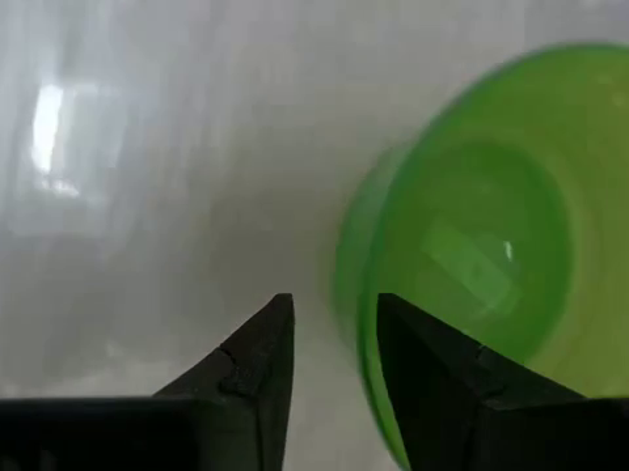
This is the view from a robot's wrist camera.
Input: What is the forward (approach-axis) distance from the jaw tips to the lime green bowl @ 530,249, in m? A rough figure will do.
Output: Still 0.06 meters.
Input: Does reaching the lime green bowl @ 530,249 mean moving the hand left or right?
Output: That's right.
